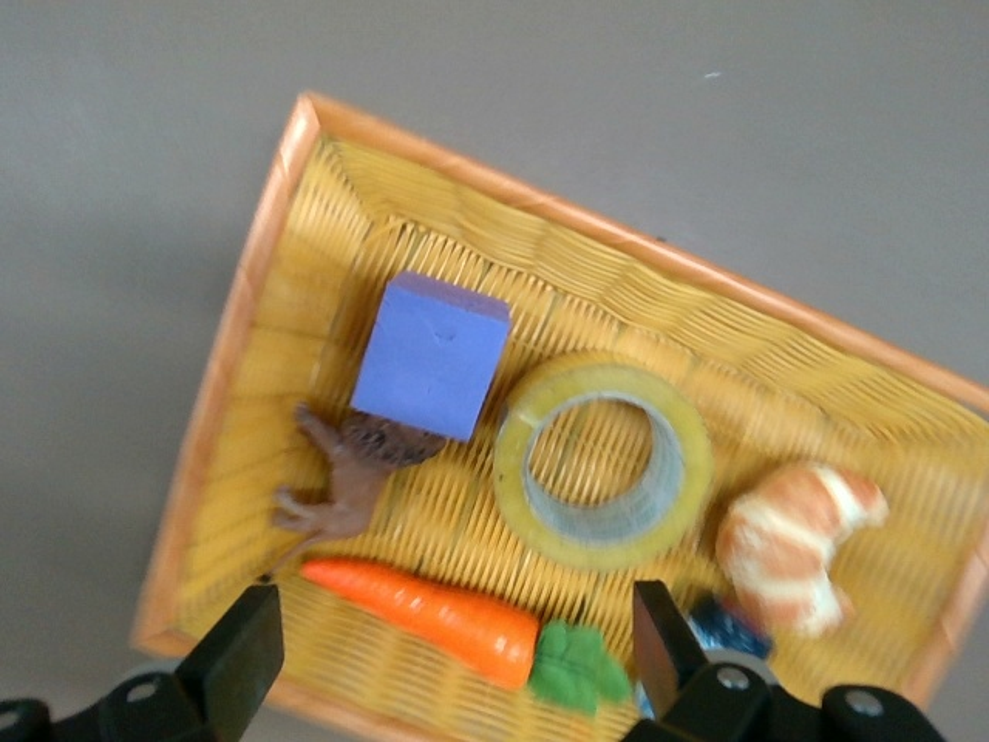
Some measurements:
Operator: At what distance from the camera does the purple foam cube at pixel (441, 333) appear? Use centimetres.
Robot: I'd estimate 27.5 cm.
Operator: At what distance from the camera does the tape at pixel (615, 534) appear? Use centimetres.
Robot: I'd estimate 31.6 cm.
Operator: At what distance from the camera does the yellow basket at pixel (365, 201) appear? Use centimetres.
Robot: I'd estimate 30.1 cm.
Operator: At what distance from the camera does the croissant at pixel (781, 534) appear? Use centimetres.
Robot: I'd estimate 31.3 cm.
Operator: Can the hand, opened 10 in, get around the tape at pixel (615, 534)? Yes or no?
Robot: Yes.
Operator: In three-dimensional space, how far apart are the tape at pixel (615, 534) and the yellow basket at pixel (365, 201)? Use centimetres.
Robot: I'd say 21.5 cm.
